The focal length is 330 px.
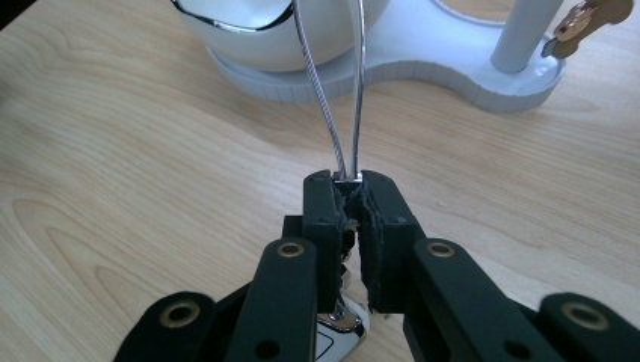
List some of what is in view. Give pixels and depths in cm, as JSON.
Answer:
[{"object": "silver key fob", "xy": [337, 335], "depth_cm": 13.9}, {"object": "white bowl", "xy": [249, 38], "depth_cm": 15.7}]

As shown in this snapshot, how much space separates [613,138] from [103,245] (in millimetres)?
298

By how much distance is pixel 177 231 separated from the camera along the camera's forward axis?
0.193 meters

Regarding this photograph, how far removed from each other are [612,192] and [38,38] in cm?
44.5

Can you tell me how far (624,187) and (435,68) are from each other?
0.383ft

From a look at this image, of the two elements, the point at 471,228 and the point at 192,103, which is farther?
the point at 192,103

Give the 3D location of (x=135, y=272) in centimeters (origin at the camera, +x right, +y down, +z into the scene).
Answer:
(-10.5, 5.2, 18.6)

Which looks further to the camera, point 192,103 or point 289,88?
point 192,103

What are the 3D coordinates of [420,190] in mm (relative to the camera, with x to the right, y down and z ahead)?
(56, 5, 181)

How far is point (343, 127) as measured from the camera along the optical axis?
0.205 metres

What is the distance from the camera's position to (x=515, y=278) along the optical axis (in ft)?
0.511

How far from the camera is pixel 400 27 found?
0.710 feet

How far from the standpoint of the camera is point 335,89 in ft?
0.692

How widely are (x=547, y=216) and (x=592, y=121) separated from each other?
6.6cm

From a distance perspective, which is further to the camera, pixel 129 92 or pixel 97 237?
pixel 129 92

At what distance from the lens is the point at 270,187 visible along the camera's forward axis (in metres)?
0.196

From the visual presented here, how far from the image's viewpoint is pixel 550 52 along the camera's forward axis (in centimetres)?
17.5

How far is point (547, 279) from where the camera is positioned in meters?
0.154
